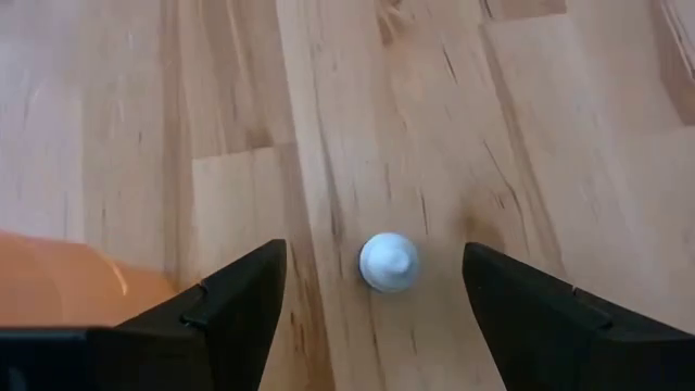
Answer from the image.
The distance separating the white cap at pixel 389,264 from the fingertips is 0.9 centimetres.
